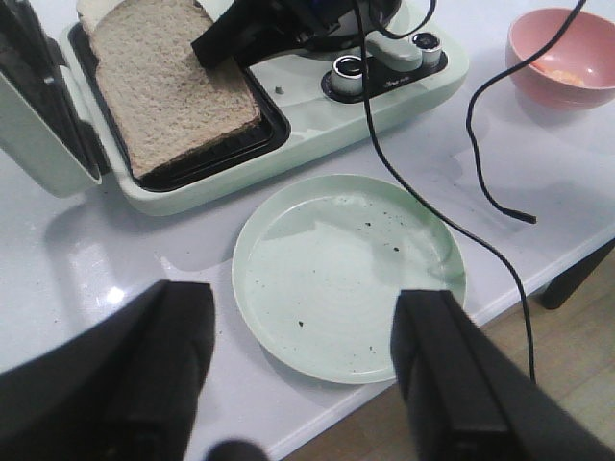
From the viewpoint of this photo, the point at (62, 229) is 0.41 meters away.
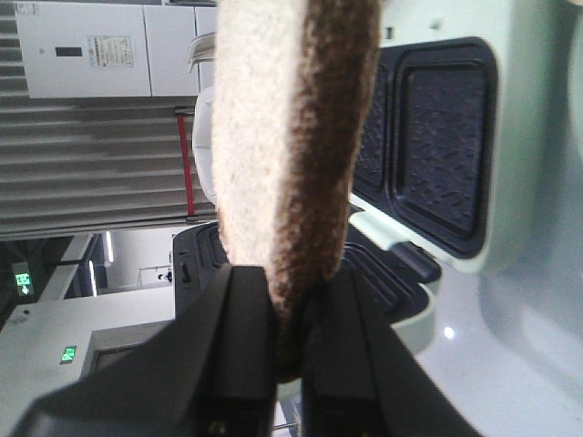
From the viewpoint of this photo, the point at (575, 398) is 0.29 meters away.
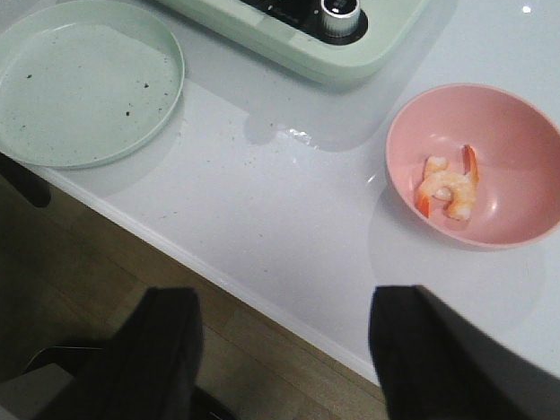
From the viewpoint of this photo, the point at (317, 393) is 1.05 meters away.
